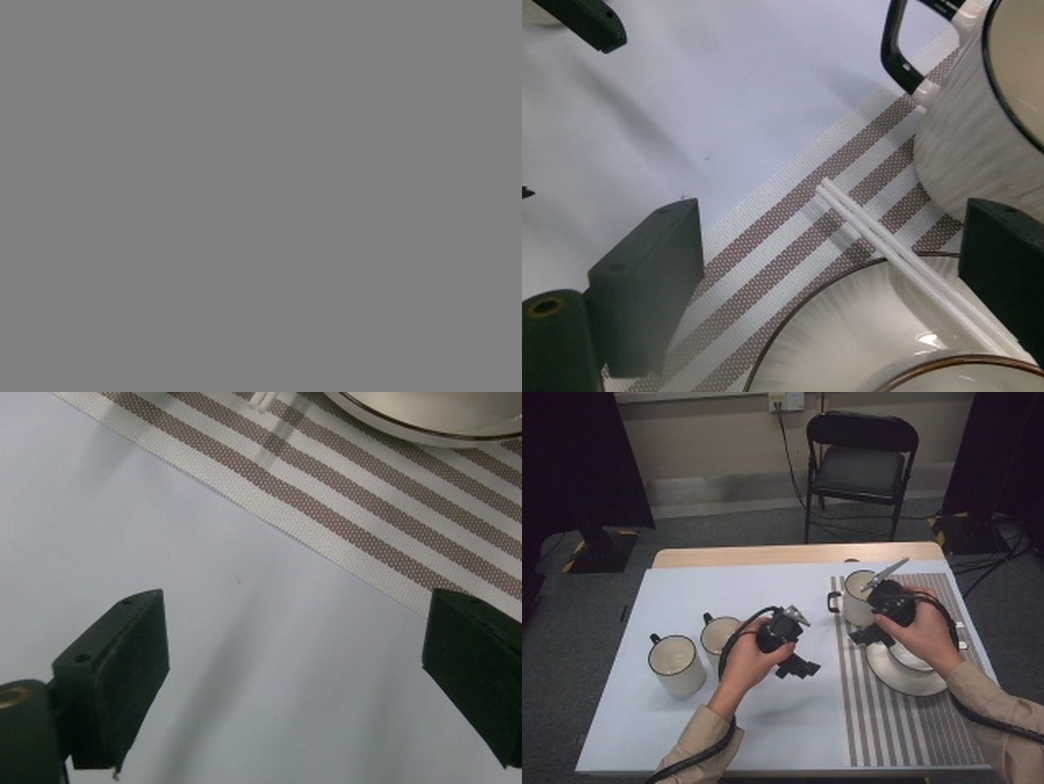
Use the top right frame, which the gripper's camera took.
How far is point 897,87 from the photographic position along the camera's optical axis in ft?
0.710

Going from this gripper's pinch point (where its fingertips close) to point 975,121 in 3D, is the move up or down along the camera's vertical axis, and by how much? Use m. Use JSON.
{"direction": "up", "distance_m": 0.033}

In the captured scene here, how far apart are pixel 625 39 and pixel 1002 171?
169mm

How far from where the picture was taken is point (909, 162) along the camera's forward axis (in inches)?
8.03

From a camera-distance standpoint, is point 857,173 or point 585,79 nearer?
point 857,173

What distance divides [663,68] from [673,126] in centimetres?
4.4

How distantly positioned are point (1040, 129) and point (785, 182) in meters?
0.149

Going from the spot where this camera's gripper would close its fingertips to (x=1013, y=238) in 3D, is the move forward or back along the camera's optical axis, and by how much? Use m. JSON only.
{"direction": "back", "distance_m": 0.039}

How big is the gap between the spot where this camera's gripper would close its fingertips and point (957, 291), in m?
0.079

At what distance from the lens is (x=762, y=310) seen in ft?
0.628

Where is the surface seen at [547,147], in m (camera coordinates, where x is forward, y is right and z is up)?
(0.229, -0.148, 0.030)

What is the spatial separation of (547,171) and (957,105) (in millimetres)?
232

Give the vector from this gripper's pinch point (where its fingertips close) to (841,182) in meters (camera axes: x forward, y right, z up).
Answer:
(0.092, 0.019, 0.014)

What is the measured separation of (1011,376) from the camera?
0.109m

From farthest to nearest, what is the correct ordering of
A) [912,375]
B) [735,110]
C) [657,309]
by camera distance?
[735,110], [912,375], [657,309]

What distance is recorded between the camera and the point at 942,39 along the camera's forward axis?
0.221 metres

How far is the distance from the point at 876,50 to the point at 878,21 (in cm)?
2.1

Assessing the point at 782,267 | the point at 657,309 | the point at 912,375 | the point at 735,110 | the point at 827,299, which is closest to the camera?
the point at 657,309

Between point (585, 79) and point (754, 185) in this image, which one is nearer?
point (754, 185)

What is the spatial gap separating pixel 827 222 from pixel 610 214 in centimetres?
12.8

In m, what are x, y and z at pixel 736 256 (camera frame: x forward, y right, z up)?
(0.200, -0.026, -0.034)

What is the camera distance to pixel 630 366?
6.8 cm

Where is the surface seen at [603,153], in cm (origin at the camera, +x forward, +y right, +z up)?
(22.4, -11.1, 2.6)

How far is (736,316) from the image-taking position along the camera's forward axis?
0.192m

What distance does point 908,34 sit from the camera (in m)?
0.225

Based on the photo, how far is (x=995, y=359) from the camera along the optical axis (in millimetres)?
109
